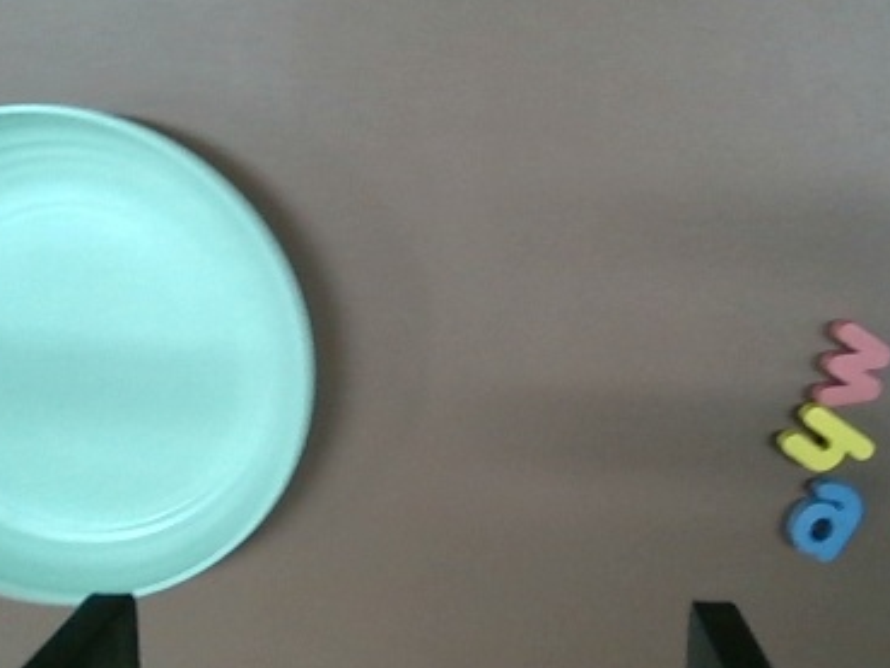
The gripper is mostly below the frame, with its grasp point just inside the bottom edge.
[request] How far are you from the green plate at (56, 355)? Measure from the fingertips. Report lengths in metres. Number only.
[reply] 0.272
